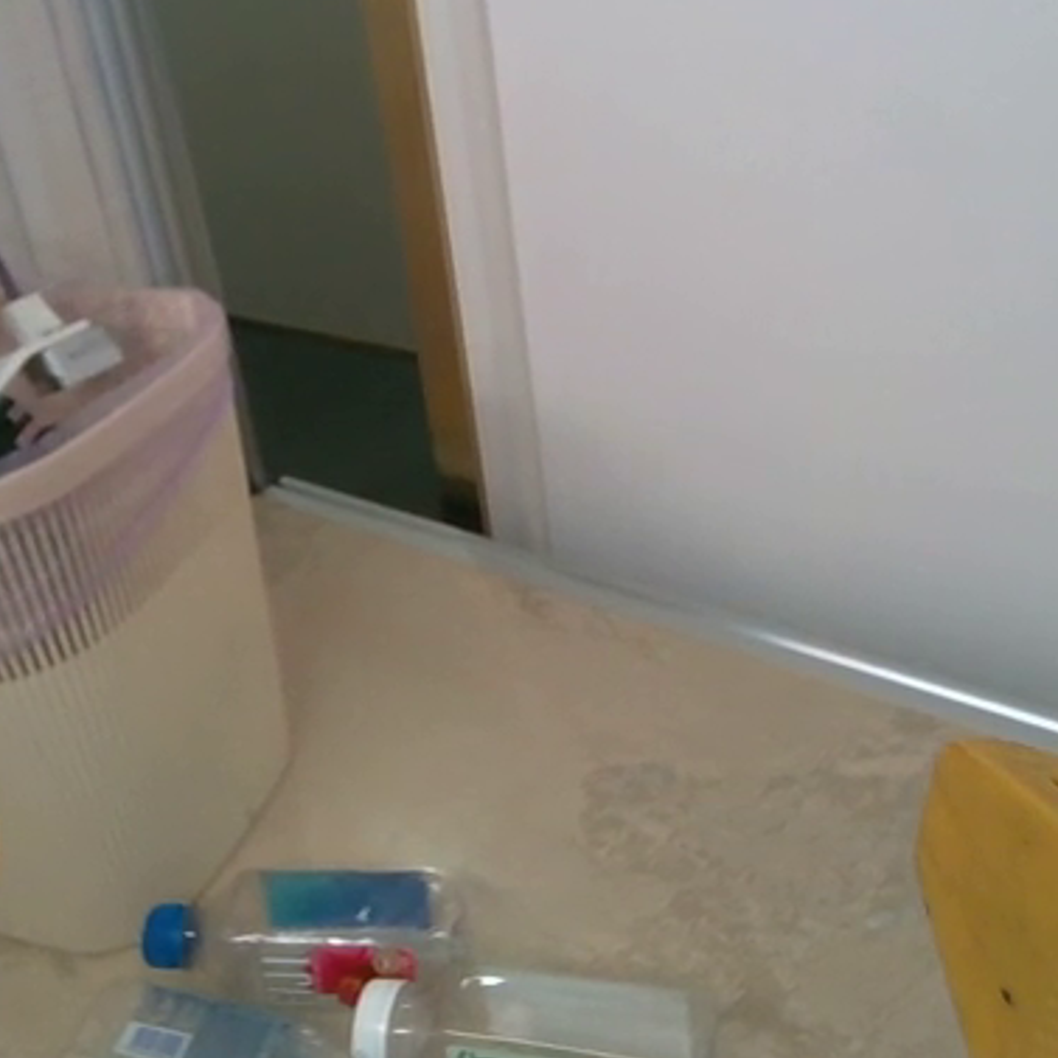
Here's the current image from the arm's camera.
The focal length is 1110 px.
How long is the bottle at (298, 938) physically, in inches? Say it as you would aloud.
Answer:
six inches
Check whether the bottle at (298, 938) measures more than 1 inch from side to side.
Answer:
yes
how far away is the bottle at (298, 938) from the camera in this shot
Give it in inches. Say it as you would aloud.
Answer:
twenty-two inches
